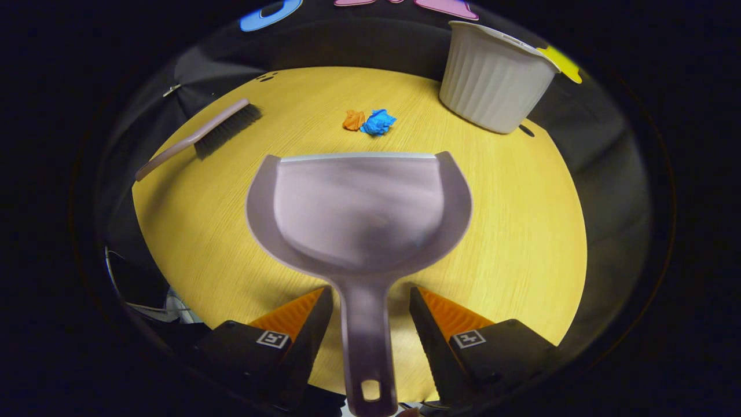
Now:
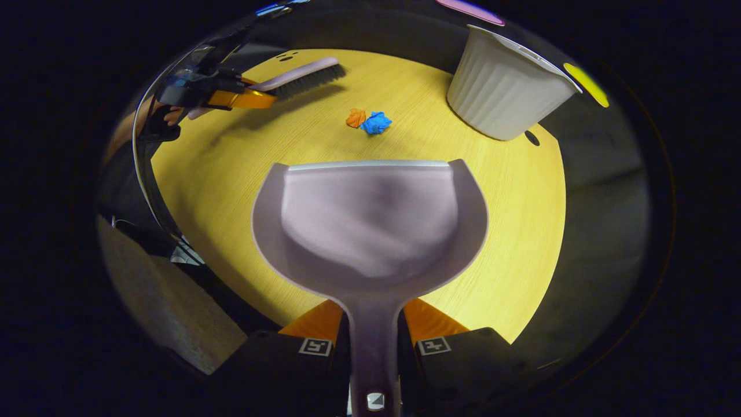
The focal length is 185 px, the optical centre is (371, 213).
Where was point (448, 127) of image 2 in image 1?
[451, 126]
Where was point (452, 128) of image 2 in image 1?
[455, 126]
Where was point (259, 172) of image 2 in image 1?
[244, 188]
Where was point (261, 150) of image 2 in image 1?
[246, 163]
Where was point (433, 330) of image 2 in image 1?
on the gripper
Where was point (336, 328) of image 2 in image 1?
on the gripper
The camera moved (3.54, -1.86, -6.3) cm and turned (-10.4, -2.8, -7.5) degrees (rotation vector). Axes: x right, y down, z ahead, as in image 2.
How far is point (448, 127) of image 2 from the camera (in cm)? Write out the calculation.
Match in image 1: (451, 126)
Lens distortion: too large to triangulate
Depth ≈ 30.0 cm
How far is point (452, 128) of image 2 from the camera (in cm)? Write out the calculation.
Match in image 1: (455, 126)
Lens distortion: too large to triangulate
Depth ≈ 30.0 cm
